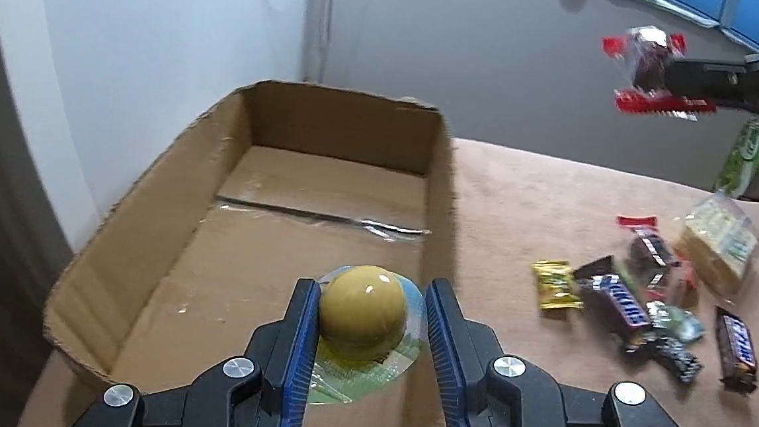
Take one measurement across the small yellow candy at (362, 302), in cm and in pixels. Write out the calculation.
Physical size ≈ 2.7 cm
Edge pixels: (362, 265), (362, 360)
Size in pixels = 360 - 265 = 95 px
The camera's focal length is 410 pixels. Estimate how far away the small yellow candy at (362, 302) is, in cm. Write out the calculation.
Depth = focal length × physical size / size in pixels = 410 × 2.7 / 95 = 11.7 cm
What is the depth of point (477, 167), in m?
0.36
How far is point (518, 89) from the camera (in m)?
0.78
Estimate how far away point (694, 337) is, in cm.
21.7
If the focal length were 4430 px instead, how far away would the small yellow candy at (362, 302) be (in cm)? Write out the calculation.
Depth = focal length × physical size / size in pixels = 4430 × 2.7 / 95 = 125.9 cm
